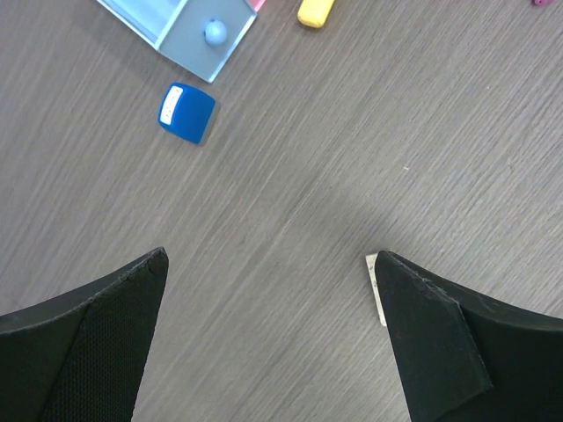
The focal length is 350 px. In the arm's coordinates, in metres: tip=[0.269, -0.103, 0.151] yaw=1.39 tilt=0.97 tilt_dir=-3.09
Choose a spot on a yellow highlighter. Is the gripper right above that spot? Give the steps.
Yellow highlighter: at (313, 12)
Where the gripper would land: (330, 243)
Gap right in the image ≈ -0.008 m
Gap up in the image ≈ 0.184 m
Image right, in the arm's axes = (cos(yaw), sin(yaw)) = (cos(1.39), sin(1.39)) = (0.180, 0.984)
Image up, in the arm's axes = (-sin(yaw), cos(yaw)) = (-0.984, 0.180)
Move = gap right × image right + gap up × image up = -0.008 × (0.180, 0.984) + 0.184 × (-0.984, 0.180) = (-0.182, 0.025) m
Goal = tip + move = (0.269, -0.103) + (-0.182, 0.025) = (0.087, -0.078) m
Length of the move = √((-0.182)² + 0.025²) = 0.184 m
Lined up (within 0.02 m)? 0.184 ≥ 0.02, so no
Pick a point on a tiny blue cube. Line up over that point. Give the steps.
Tiny blue cube: at (186, 113)
Where the gripper would land: (330, 243)
Gap right in the image ≈ -0.108 m
Gap up in the image ≈ 0.104 m
Image right, in the arm's axes = (cos(yaw), sin(yaw)) = (cos(1.39), sin(1.39)) = (0.180, 0.984)
Image up, in the arm's axes = (-sin(yaw), cos(yaw)) = (-0.984, 0.180)
Move = gap right × image right + gap up × image up = -0.108 × (0.180, 0.984) + 0.104 × (-0.984, 0.180) = (-0.122, -0.088) m
Goal = tip + move = (0.269, -0.103) + (-0.122, -0.088) = (0.147, -0.191) m
Length of the move = √((-0.122)² + (-0.088)²) = 0.150 m
Lined up before moving (within 0.02 m)? 0.150 ≥ 0.02, so no
